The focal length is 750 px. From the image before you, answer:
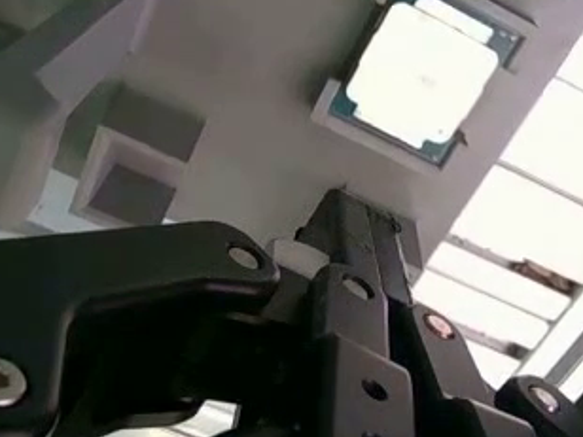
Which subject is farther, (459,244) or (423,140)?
(459,244)

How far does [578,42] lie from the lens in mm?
278

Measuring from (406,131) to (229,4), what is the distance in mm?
78

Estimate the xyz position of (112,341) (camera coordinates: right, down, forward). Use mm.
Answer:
(-23, 16, 96)

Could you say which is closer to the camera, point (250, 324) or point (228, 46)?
point (250, 324)

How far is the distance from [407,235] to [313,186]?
4.3 centimetres

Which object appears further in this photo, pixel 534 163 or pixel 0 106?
pixel 534 163

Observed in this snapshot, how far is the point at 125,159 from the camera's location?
299 mm

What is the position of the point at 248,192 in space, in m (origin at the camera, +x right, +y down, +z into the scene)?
(-0.017, -0.010, 0.307)

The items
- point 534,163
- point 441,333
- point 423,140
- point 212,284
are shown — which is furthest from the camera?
point 534,163

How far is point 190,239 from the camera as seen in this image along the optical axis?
110 mm

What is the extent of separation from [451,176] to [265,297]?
0.658 feet

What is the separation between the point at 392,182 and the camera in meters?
0.302

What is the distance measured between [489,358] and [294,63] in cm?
16.6

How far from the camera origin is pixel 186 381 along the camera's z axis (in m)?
0.108

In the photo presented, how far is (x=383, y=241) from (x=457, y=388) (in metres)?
0.050

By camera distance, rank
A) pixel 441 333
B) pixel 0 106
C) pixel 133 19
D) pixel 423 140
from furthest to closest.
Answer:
1. pixel 423 140
2. pixel 133 19
3. pixel 0 106
4. pixel 441 333

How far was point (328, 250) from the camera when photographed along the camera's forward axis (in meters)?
0.144

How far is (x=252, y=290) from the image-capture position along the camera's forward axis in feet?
0.358

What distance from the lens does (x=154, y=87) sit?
0.289 m

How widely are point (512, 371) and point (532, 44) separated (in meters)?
0.156

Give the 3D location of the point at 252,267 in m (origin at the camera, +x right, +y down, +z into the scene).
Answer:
(-0.006, 0.007, 0.113)

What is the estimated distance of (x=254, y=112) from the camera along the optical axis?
0.291m
